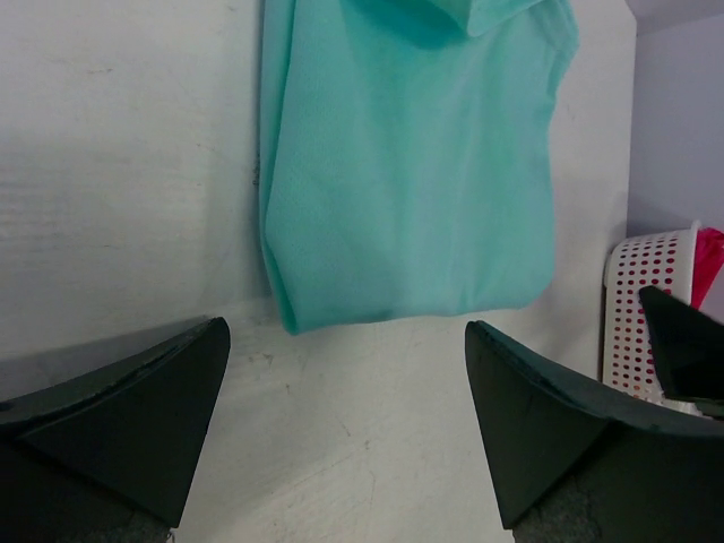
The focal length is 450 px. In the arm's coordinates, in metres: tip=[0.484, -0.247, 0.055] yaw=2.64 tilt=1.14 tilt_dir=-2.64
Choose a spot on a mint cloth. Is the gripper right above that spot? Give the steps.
Mint cloth: pixel (405, 192)
Where the gripper would land: (318, 324)
Gap right in the picture ≈ 0.052 m
Gap up in the picture ≈ 0.053 m
Picture right, in the arm's axes = (cos(yaw), sin(yaw)) = (cos(2.64), sin(2.64)) = (-0.877, 0.481)
Picture up, in the arm's axes = (-sin(yaw), cos(yaw)) = (-0.481, -0.877)
Move = gap right × picture right + gap up × picture up = 0.052 × (-0.877, 0.481) + 0.053 × (-0.481, -0.877) = (-0.071, -0.021) m
Goal = tip + move = (0.484, -0.247) + (-0.071, -0.021) = (0.413, -0.268) m
Length of the move = √((-0.071)² + (-0.021)²) = 0.074 m
Lined up (within 0.02 m)? 0.074 ≥ 0.02, so no
